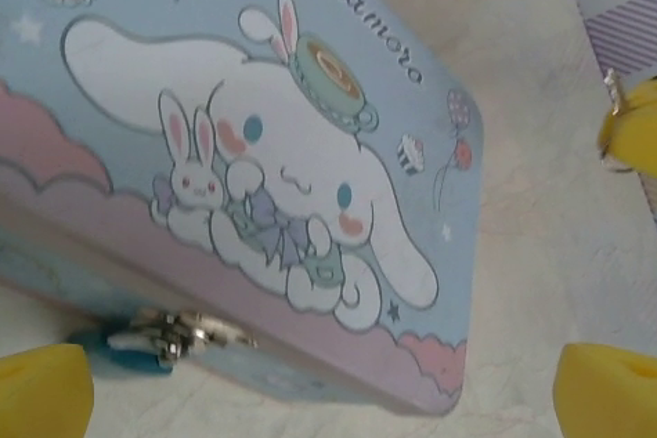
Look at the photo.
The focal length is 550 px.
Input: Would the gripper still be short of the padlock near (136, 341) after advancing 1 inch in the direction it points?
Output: yep
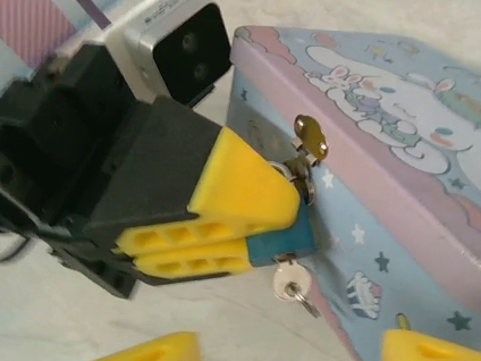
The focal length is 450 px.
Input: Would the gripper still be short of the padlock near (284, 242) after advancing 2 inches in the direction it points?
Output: yep
